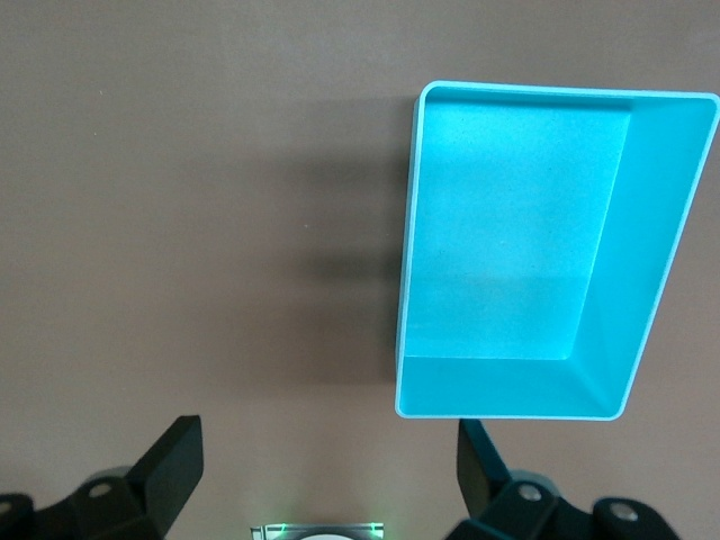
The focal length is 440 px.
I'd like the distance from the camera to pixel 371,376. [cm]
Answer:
~54.7 centimetres
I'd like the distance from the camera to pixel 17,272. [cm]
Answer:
~48.4 centimetres
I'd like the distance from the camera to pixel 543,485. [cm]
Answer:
~10.8 centimetres
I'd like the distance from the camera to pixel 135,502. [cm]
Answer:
~10.6 centimetres
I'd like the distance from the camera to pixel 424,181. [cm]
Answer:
~45.8 centimetres
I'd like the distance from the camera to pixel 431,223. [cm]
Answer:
~47.5 centimetres
